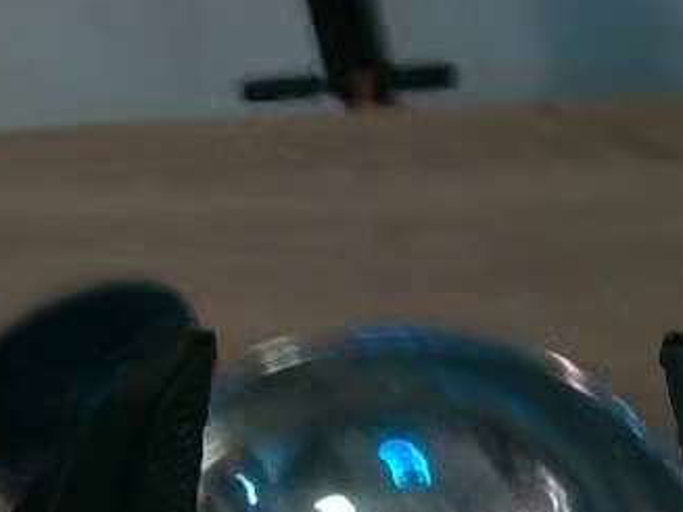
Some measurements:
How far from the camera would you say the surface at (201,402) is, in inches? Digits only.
4.0

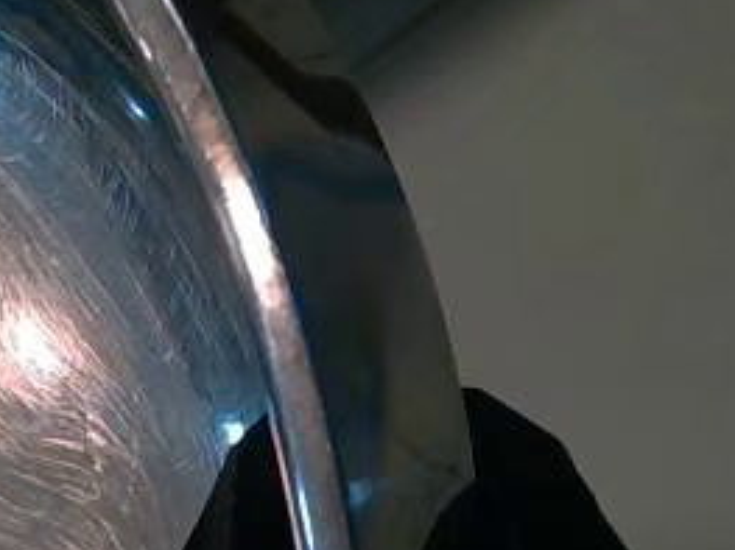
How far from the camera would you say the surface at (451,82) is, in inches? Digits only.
35.4

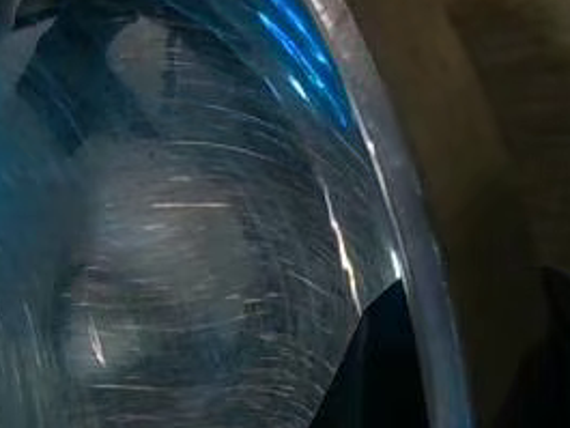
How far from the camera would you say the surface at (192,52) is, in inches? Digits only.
4.9

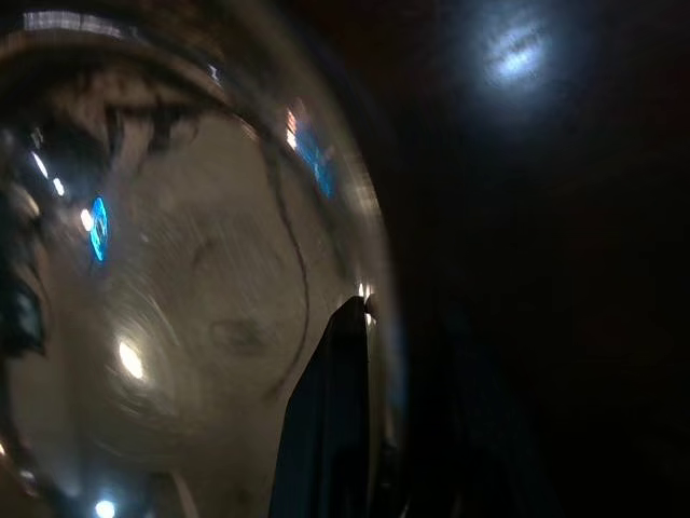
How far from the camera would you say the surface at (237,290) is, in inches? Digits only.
4.7

